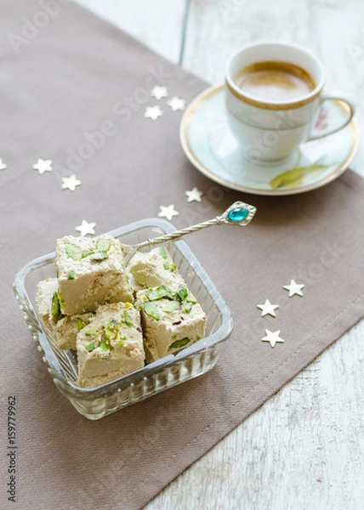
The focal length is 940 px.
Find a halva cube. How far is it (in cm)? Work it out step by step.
Location: (110, 345)
Edges: (88, 387), (131, 304)
Size in the image = sqrt((131 - 88)^2 + (387 - 304)^2) = 93 px
Actual size ≈ 5.0 cm
Distance from the camera = focal length * actual size / size in the image = 940 * 5.0 / 93 = 50.5 cm
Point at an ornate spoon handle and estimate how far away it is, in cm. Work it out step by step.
Location: (227, 218)
Edges: (133, 247), (256, 209)
Size in the image = sqrt((256 - 133)^2 + (247 - 209)^2) = 129 px
Actual size ≈ 7.6 cm
Distance from the camera = focal length * actual size / size in the image = 940 * 7.6 / 129 = 55.4 cm
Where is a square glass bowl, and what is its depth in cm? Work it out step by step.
Location: (151, 371)
Edges: (41, 353), (228, 308)
Size in the image = sqrt((228 - 41)^2 + (353 - 308)^2) = 192 px
Actual size ≈ 10.8 cm
Distance from the camera = focal length * actual size / size in the image = 940 * 10.8 / 192 = 52.9 cm
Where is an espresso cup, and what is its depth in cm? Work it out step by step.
Location: (275, 99)
Edges: (274, 42), (279, 161)
Size in the image = sqrt((279 - 274)^2 + (161 - 42)^2) = 119 px
Actual size ≈ 8.1 cm
Distance from the camera = focal length * actual size / size in the image = 940 * 8.1 / 119 = 64.0 cm
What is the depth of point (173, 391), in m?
0.544
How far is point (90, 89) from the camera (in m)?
0.708
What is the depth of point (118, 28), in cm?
75.5
